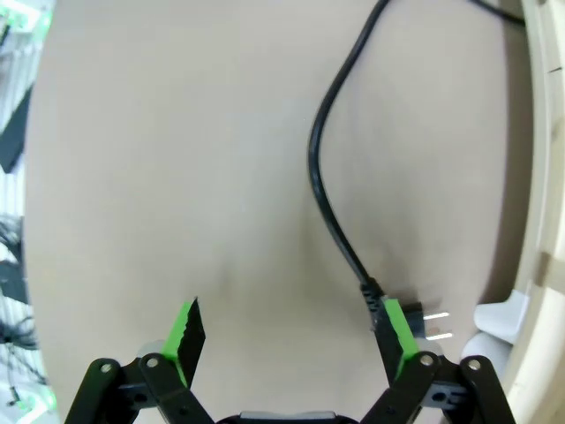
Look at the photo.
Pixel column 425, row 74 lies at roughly 8in from the camera.
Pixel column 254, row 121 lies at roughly 8in from the camera.
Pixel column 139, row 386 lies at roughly 3in from the camera.
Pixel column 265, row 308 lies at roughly 9in from the camera.
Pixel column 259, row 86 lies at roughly 8in from the camera.
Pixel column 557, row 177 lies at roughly 5in from the camera.
